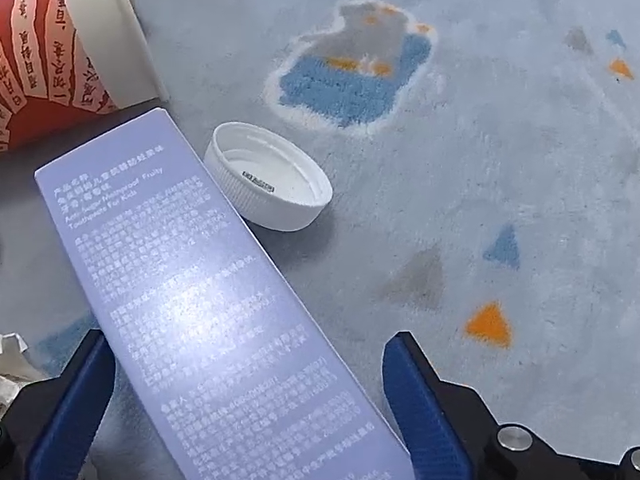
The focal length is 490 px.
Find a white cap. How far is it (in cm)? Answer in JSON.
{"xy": [268, 175], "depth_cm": 14.9}
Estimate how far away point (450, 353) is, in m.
0.134
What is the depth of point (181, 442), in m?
0.095
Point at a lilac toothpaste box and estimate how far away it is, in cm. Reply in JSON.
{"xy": [225, 358], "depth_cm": 10.5}
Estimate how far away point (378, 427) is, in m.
0.095
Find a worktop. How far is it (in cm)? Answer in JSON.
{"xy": [607, 175], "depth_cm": 16.3}
